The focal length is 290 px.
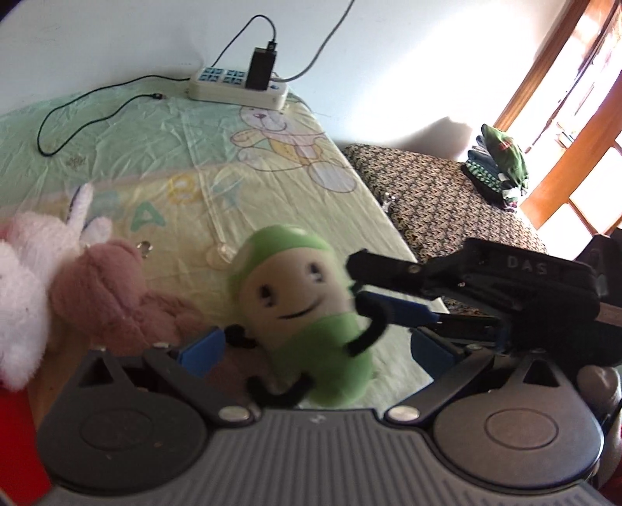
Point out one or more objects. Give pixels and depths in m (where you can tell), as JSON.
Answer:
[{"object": "red container", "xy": [15, 440]}, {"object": "pale printed sheet", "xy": [163, 155], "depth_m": 0.291}, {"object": "toy", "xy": [306, 311], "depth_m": 0.166}, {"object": "pink plush", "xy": [113, 295], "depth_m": 0.138}]

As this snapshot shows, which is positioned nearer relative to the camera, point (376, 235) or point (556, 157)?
point (376, 235)

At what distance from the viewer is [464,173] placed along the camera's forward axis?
2.933ft

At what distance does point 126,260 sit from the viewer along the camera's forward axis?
0.154 m

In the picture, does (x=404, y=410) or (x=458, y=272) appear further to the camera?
(x=458, y=272)

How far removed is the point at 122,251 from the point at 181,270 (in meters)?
0.068

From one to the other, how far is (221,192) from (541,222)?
1226mm

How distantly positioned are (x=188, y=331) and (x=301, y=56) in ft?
1.911

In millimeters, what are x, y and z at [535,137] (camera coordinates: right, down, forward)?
(1051, -594, 1030)

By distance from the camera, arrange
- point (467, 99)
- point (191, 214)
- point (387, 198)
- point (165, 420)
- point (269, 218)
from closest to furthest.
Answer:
point (165, 420) → point (191, 214) → point (269, 218) → point (387, 198) → point (467, 99)

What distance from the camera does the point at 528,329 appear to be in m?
0.122

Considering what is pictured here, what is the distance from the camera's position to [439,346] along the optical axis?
10.6 cm

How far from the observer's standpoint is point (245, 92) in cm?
39.5

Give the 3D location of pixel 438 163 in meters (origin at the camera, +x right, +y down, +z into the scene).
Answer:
(0.383, -0.311, 0.851)

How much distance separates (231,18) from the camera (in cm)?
37.1

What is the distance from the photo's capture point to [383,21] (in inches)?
18.79

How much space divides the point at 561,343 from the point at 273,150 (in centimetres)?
36.7

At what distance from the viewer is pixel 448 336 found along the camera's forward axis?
177 mm
